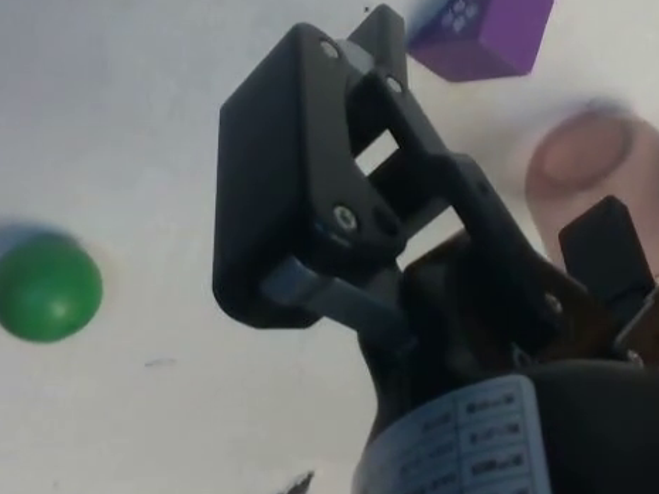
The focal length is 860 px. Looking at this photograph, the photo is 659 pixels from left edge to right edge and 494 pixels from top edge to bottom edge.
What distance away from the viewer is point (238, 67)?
32.9cm

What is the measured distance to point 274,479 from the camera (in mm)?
557

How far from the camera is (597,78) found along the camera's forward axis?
1.181ft

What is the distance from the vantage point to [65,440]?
19.17 inches

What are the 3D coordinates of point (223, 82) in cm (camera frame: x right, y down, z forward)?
(-4.1, -6.3, 33.2)

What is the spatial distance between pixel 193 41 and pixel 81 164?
0.237 feet

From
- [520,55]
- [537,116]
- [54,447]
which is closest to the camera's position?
[520,55]

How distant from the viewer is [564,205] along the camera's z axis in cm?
35.0

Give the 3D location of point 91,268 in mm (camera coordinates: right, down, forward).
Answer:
(-100, 9, 367)

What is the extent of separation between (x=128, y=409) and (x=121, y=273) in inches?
4.33

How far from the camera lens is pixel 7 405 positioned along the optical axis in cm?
45.5

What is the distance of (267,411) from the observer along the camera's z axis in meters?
0.500

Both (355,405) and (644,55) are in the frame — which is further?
(355,405)

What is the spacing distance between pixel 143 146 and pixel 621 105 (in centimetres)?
20.4

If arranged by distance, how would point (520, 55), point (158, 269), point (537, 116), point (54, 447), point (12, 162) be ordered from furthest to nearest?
point (54, 447) > point (158, 269) > point (537, 116) > point (12, 162) > point (520, 55)

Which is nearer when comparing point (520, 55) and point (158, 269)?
point (520, 55)

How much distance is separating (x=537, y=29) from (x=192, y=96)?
13.2cm

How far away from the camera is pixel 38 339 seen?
0.359 meters

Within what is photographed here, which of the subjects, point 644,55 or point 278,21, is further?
point 644,55

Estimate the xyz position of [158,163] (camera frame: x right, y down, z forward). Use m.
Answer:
(-0.070, -0.034, 0.355)

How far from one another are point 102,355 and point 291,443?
0.472 ft

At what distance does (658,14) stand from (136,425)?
339 mm

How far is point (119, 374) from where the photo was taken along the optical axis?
0.452 metres
